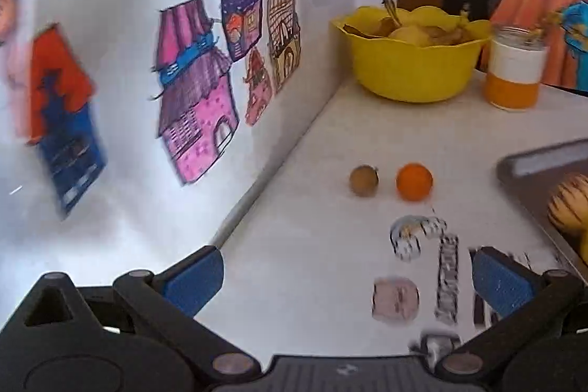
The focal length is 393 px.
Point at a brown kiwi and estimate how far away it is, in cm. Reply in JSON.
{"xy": [363, 180], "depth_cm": 34.5}
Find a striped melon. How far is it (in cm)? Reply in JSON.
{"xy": [577, 204], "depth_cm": 27.6}
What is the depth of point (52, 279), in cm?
7.6
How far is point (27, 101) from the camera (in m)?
0.115
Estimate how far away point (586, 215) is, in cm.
27.2
